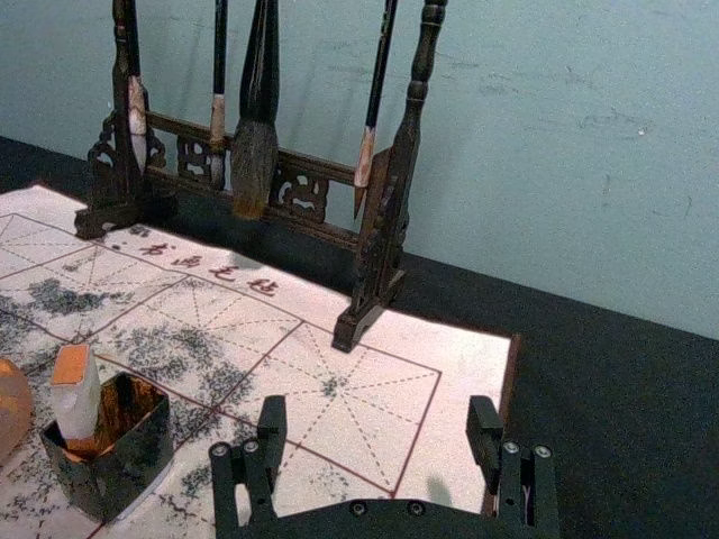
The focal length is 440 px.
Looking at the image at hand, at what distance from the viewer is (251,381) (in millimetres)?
254

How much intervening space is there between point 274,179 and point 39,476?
0.732 feet

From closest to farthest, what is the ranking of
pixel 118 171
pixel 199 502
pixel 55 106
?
pixel 199 502 → pixel 118 171 → pixel 55 106

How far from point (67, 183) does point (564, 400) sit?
52.0 cm

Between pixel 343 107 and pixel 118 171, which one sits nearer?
pixel 118 171

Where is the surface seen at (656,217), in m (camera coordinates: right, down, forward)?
(0.247, -0.043, 0.361)

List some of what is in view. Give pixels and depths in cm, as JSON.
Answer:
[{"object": "block", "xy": [74, 395], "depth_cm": 14.4}]

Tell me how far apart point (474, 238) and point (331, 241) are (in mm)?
163

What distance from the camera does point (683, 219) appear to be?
35.6cm

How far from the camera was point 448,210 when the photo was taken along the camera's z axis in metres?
0.417

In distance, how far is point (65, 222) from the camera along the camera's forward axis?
39.6 centimetres

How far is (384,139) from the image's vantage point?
16.47 inches

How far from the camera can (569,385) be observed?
29.1 centimetres

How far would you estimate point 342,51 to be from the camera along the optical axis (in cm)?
40.3

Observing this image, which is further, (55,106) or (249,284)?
(55,106)

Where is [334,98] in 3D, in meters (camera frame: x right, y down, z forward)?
(-0.021, -0.164, 0.420)

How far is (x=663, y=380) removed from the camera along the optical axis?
0.311 meters

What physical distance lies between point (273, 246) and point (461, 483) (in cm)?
26.5
